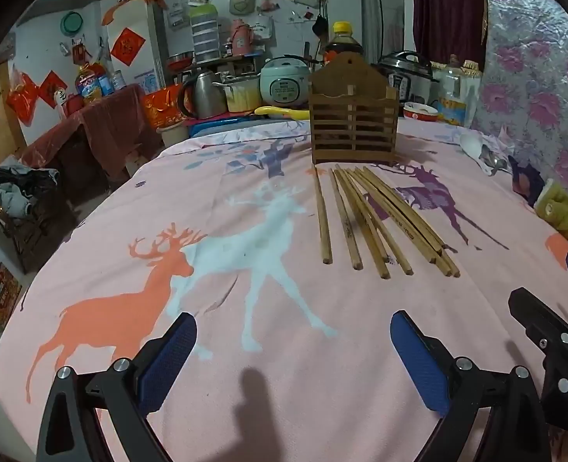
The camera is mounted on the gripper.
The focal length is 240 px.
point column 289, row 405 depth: 11.0 cm.
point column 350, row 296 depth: 17.0 cm.
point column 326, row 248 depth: 21.3 cm.
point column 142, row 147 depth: 174.3 cm.
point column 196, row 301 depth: 17.5 cm.
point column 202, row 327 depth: 15.6 cm.
